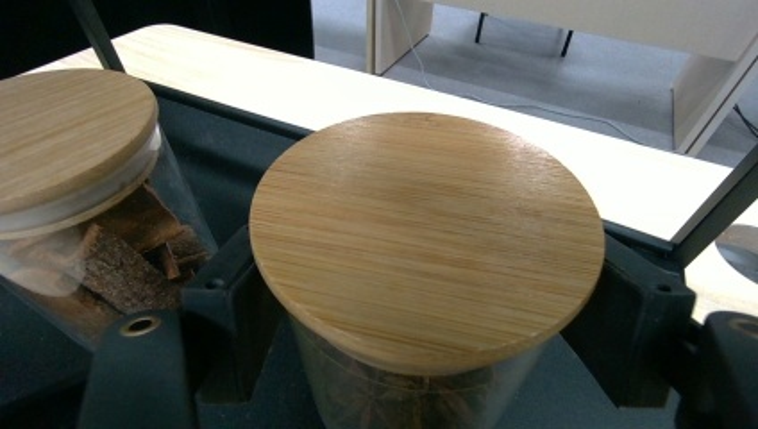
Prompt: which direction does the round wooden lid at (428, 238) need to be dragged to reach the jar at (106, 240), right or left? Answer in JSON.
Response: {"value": "left"}

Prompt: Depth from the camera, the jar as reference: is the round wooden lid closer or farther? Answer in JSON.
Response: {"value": "closer"}

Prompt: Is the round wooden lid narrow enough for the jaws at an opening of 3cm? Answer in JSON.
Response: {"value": false}

